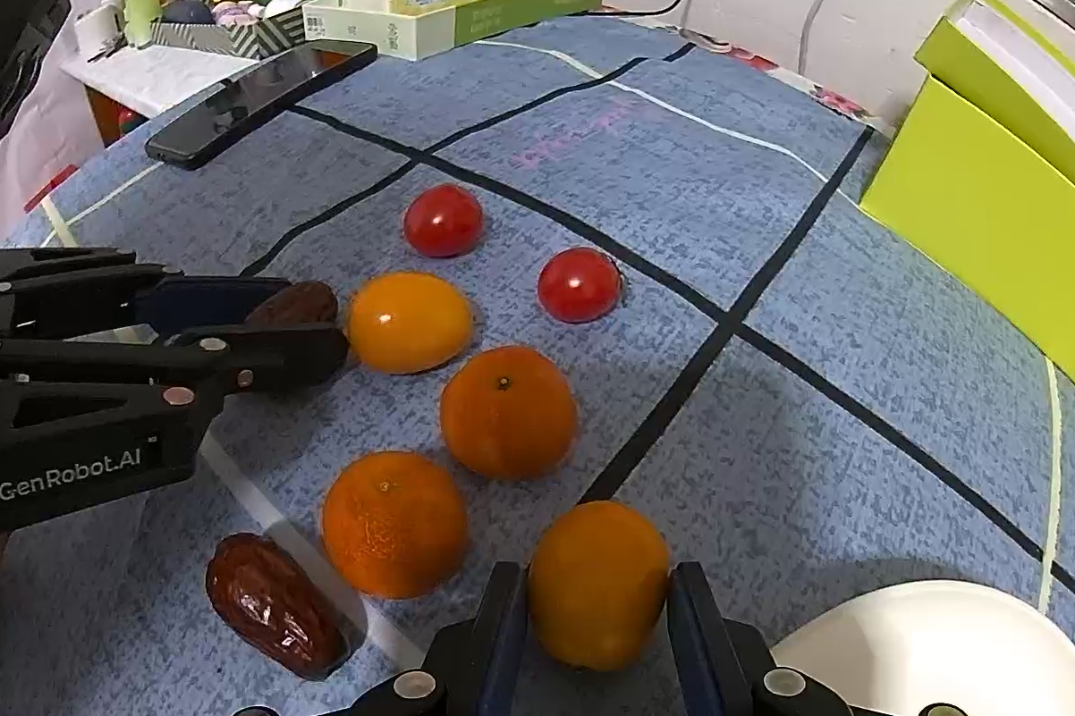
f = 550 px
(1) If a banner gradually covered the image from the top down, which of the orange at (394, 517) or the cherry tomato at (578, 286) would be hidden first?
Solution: the cherry tomato
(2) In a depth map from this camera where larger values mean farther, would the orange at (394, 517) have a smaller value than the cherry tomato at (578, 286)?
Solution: yes
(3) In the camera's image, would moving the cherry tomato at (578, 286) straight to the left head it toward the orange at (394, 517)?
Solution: yes
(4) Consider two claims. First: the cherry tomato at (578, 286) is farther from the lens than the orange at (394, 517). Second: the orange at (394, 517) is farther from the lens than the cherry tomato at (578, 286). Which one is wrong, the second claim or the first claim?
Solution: the second claim
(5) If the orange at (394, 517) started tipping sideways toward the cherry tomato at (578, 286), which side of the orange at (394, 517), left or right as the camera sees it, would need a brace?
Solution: right
